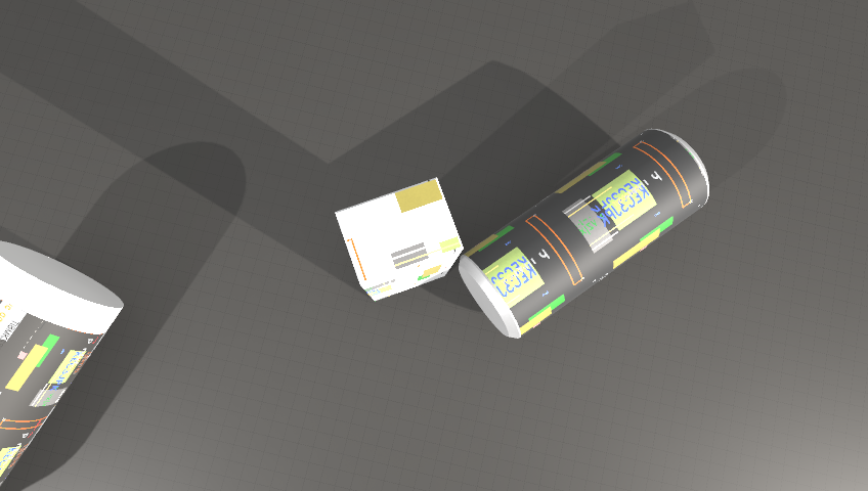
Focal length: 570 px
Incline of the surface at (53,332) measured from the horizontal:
50°
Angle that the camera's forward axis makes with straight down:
9°
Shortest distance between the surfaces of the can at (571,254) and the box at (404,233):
0.6 centimeters
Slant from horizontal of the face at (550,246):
9°
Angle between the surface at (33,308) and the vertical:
62°
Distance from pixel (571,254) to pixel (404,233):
10.0 centimeters
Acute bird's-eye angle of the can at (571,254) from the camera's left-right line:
35°
